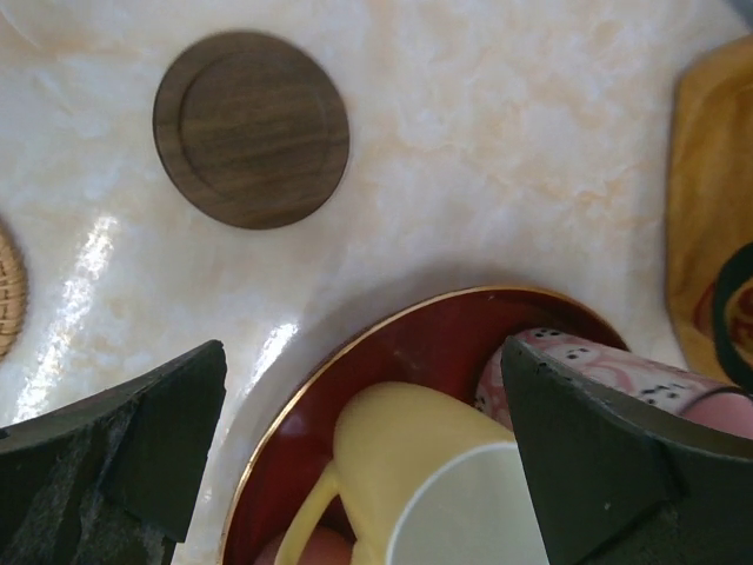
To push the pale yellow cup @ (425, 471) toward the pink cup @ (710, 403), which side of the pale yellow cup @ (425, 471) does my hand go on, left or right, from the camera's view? left
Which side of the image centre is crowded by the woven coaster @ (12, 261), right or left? left
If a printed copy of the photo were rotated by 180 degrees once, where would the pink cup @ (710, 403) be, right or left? left
